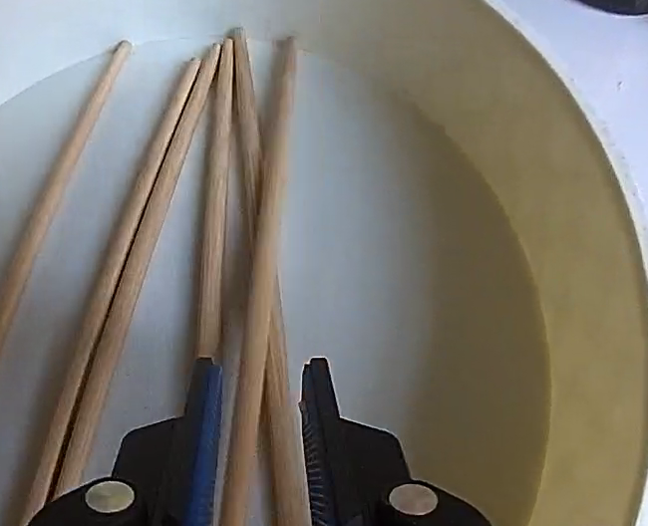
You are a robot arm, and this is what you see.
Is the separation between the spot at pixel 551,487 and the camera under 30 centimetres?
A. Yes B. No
A

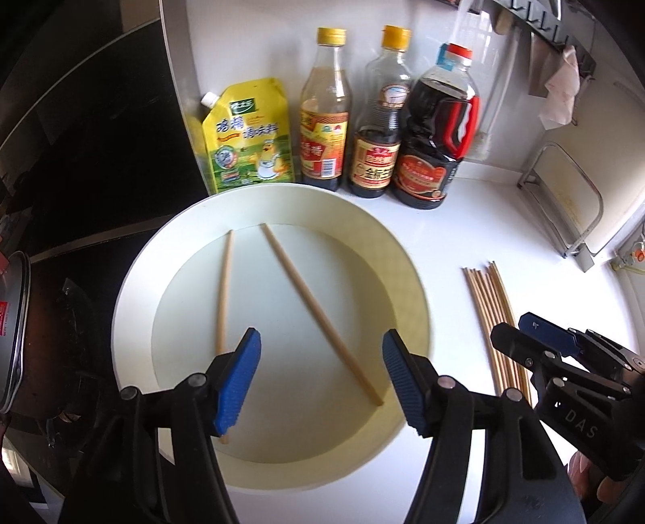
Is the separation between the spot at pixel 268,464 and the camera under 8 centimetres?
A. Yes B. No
B

